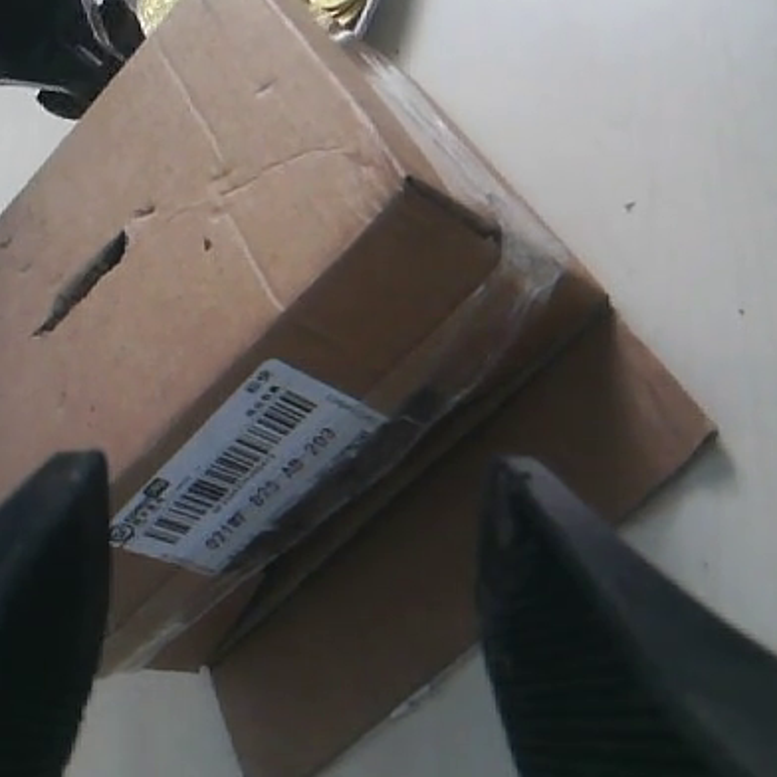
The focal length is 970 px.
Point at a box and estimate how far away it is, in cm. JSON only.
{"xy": [379, 625], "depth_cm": 31.1}
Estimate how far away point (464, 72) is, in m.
0.373
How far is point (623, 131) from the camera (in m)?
0.318
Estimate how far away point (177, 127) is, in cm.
29.9
